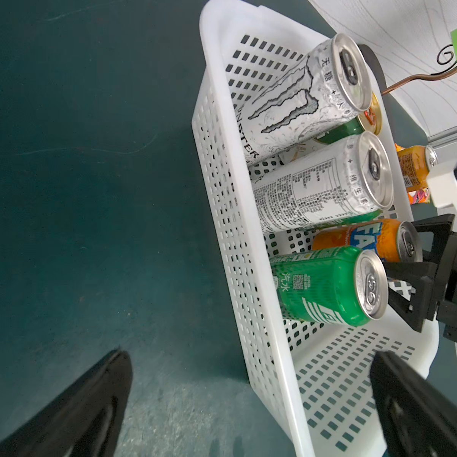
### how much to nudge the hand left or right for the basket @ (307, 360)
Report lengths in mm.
Right 64 mm

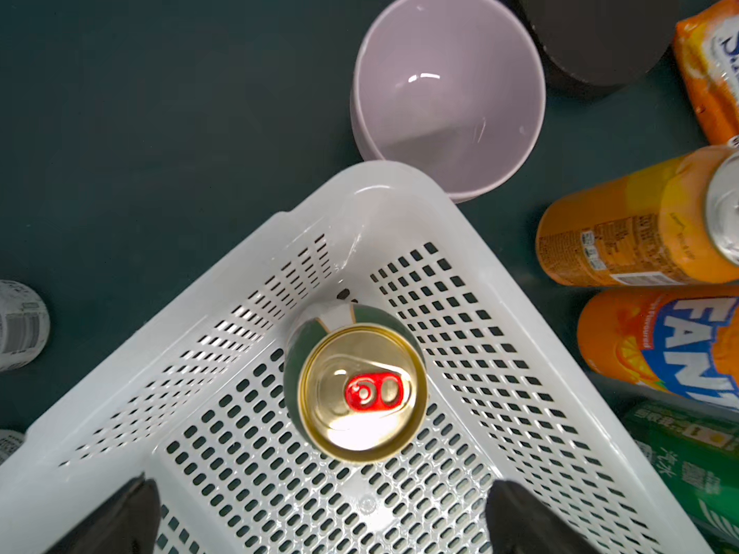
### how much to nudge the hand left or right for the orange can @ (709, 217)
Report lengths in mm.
Right 169 mm

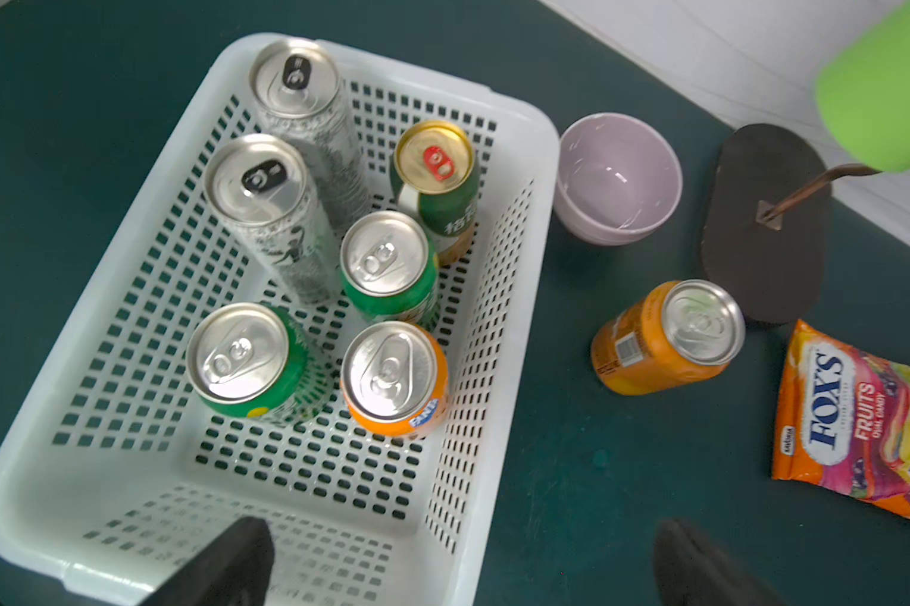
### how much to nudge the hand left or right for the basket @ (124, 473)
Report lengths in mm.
Left 227 mm

